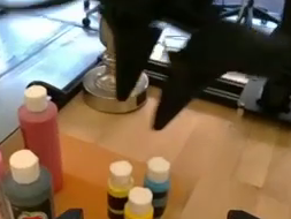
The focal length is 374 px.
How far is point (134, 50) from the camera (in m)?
0.322
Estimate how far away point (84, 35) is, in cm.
291.8
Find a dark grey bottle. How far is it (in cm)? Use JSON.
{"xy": [28, 194], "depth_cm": 36.9}
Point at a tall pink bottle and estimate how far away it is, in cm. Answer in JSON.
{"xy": [40, 133], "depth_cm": 46.8}
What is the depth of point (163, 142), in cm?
64.6
